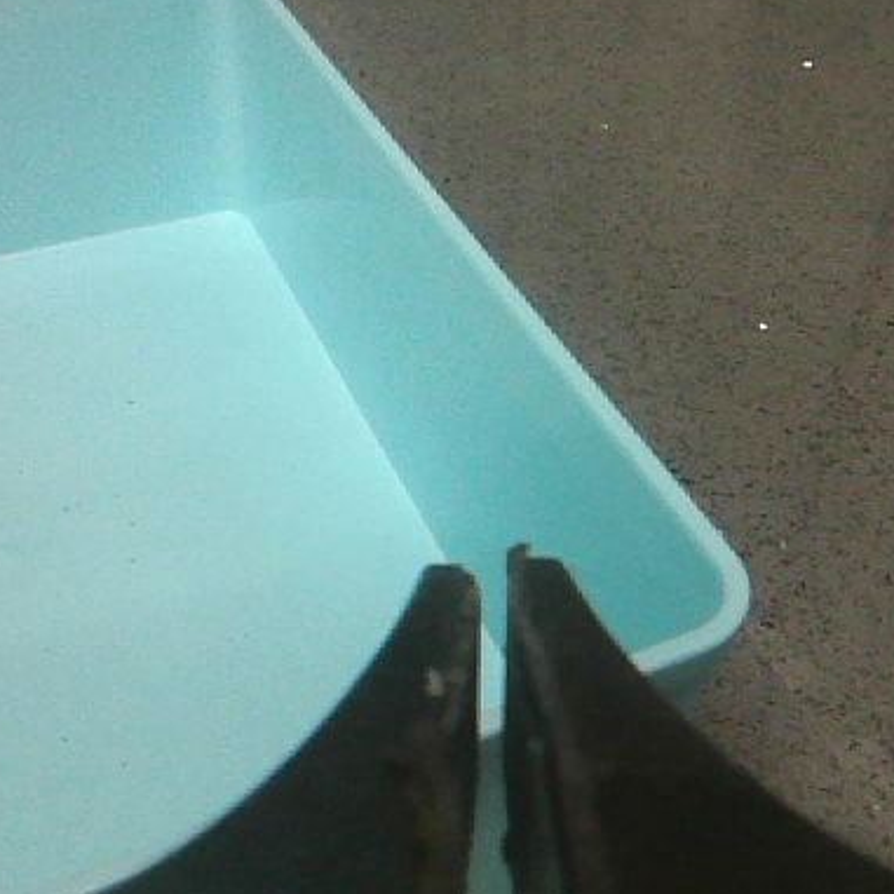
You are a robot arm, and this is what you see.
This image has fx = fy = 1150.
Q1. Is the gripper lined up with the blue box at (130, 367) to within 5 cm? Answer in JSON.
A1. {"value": false}

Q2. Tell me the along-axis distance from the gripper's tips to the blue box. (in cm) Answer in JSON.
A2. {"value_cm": 25.6}

